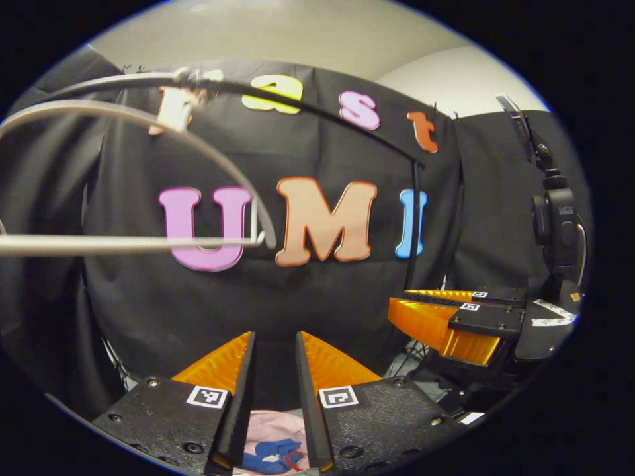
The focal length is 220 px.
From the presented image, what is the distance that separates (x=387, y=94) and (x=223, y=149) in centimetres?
79.3

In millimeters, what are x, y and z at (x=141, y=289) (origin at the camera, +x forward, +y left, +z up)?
(462, 528, -183)

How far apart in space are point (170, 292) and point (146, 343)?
275mm

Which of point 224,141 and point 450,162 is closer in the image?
point 224,141

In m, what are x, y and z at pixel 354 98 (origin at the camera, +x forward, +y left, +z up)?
(0.664, -0.180, 0.620)

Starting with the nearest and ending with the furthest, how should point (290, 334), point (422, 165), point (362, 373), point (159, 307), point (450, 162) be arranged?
point (362, 373), point (422, 165), point (159, 307), point (290, 334), point (450, 162)

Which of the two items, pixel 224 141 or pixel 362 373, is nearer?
pixel 362 373

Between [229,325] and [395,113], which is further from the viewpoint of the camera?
[395,113]

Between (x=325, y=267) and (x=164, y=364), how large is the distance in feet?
2.295

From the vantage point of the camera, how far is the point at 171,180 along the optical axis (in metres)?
0.497

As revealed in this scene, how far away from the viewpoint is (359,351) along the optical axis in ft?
2.315

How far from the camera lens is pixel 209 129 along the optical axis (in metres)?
0.507

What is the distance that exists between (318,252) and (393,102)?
84.2cm

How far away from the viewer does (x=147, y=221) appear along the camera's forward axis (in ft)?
1.580

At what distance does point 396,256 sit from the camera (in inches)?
28.80

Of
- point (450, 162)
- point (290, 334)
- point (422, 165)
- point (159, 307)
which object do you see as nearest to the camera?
point (422, 165)

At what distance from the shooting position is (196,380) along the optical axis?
0.222 feet

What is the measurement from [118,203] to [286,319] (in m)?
0.703

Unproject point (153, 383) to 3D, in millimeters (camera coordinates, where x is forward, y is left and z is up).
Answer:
(48, 66, -73)

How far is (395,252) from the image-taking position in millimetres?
724

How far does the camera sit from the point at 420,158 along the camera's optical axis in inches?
30.45

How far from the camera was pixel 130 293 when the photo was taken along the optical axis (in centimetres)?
44.7

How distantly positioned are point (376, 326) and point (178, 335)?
2.304 feet
